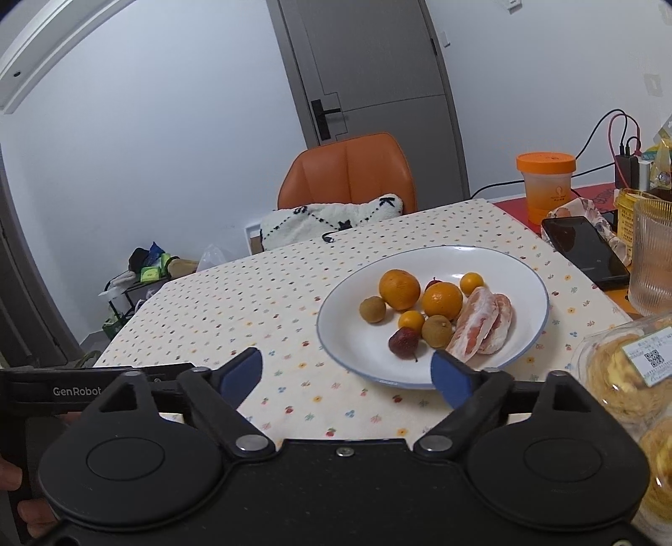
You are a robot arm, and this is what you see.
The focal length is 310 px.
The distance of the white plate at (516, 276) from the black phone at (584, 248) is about 0.133 m.
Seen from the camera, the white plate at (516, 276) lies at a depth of 0.269 m.
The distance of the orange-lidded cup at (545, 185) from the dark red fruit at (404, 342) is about 0.341 m.
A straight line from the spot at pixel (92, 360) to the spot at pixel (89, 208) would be 1.198 m long.
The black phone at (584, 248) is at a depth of 0.299 m.
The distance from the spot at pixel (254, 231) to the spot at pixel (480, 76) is 1.498 m.
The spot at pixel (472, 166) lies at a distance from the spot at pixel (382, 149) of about 0.937 m.
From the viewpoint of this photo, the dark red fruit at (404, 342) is 0.249 m away.
